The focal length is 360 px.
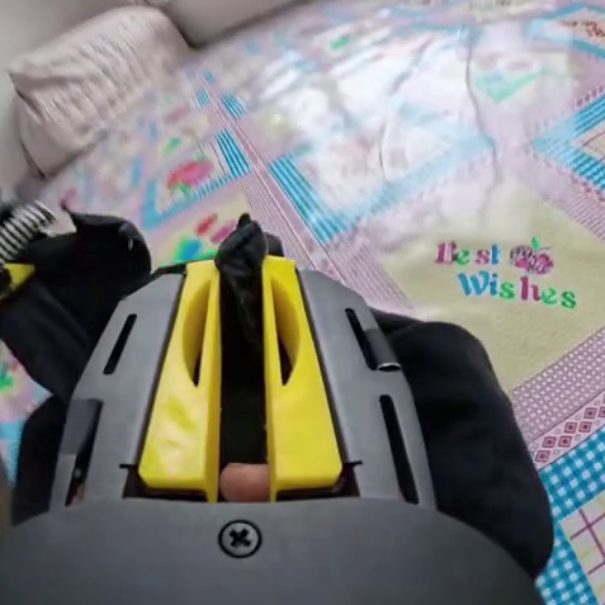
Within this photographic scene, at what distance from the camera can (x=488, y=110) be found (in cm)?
39.3

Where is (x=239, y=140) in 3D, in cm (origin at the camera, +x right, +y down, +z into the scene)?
(-12.1, -32.3, 65.3)

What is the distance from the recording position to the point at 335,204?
420 millimetres

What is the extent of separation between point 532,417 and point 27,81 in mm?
2119

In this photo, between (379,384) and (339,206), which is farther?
(339,206)

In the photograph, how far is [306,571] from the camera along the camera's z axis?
0.045 meters

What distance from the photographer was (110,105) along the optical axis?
4.788 feet

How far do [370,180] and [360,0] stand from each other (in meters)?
1.030

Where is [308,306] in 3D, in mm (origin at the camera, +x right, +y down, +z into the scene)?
(2, 1, 97)

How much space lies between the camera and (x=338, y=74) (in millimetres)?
643

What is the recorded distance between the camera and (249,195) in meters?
0.517

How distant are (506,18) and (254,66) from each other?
734mm

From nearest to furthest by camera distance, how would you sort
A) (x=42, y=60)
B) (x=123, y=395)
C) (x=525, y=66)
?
(x=123, y=395) < (x=525, y=66) < (x=42, y=60)

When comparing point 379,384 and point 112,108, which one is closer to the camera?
point 379,384

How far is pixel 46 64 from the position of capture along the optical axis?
1188mm

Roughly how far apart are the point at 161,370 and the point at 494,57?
65.4cm

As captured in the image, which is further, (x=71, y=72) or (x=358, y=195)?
(x=71, y=72)

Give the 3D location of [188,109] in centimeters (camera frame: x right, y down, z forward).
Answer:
(-34.5, -60.1, 96.6)

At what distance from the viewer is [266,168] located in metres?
0.541

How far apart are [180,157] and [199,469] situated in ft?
2.680

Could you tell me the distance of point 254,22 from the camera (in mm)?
1502

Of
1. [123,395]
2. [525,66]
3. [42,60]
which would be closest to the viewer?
[123,395]
